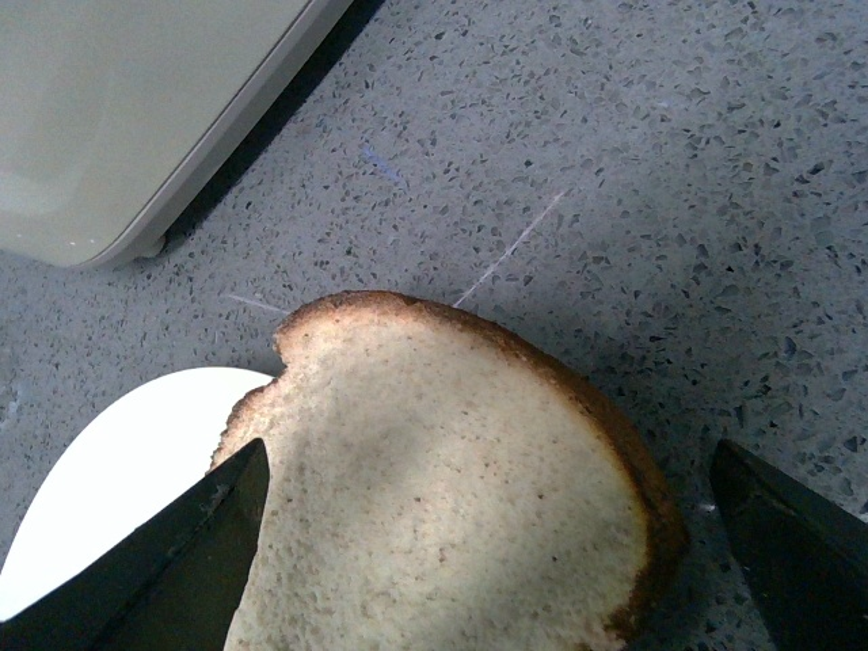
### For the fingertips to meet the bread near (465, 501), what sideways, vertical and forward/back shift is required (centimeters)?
Left 0.2 centimetres, down 0.3 centimetres, back 0.9 centimetres.

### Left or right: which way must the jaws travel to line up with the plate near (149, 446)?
Left.

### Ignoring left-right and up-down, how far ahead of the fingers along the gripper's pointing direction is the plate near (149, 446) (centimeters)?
5.5 centimetres.

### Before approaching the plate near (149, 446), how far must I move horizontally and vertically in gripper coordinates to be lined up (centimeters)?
Left 10.0 centimetres, down 4.9 centimetres.

